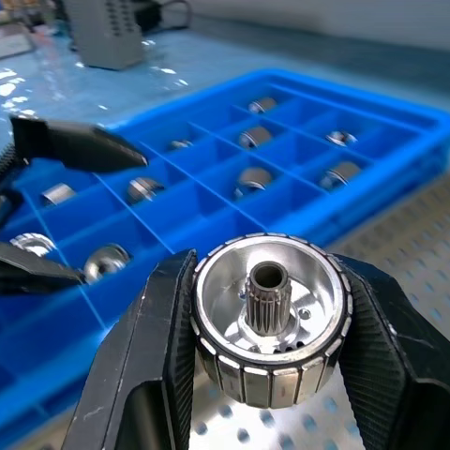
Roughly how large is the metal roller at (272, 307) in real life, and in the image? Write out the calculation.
Actual size ≈ 4.0 cm
Edge pixels: (267, 407), (276, 234)
Apparent size = sqrt((276 - 267)^2 + (407 - 234)^2) = 173 px
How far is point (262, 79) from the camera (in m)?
0.411
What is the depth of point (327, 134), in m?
0.349
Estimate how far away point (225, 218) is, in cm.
25.6
